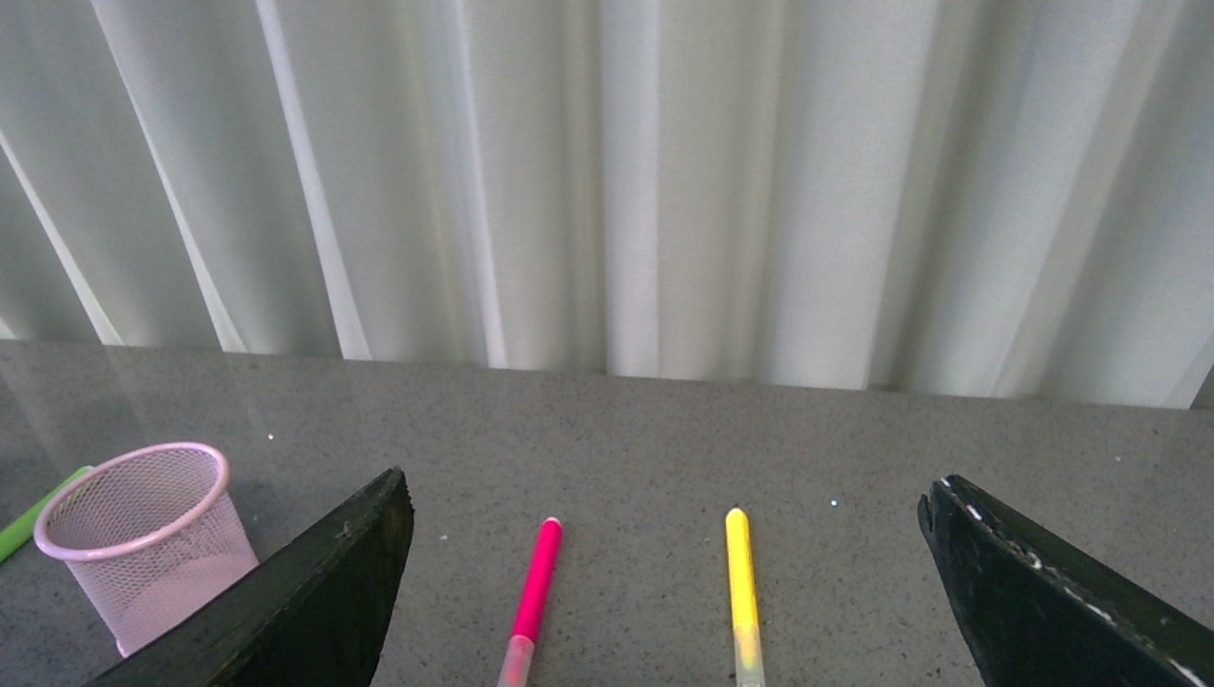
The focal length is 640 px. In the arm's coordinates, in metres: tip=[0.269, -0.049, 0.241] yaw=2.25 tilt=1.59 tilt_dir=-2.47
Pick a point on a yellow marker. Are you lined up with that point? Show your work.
Yellow marker: at (739, 588)
Spot straight below the gripper: below the picture
Offset right in the picture ~ 0.068 m
Offset up in the picture ~ 0.229 m
Picture right, in the arm's axes = (cos(yaw), sin(yaw)) = (cos(2.25), sin(2.25)) = (-0.628, 0.778)
Picture up, in the arm's axes = (-sin(yaw), cos(yaw)) = (-0.778, -0.628)
Move = offset right * picture right + offset up * picture up = 0.068 * (-0.628, 0.778) + 0.229 * (-0.778, -0.628) = (-0.221, -0.091) m
Target = tip + move = (0.269, -0.049) + (-0.221, -0.091) = (0.048, -0.140) m
Length of the move = sqrt((-0.221)**2 + (-0.091)**2) = 0.239 m
Lined up (within 0.02 m)? 0.239 >= 0.02, so no
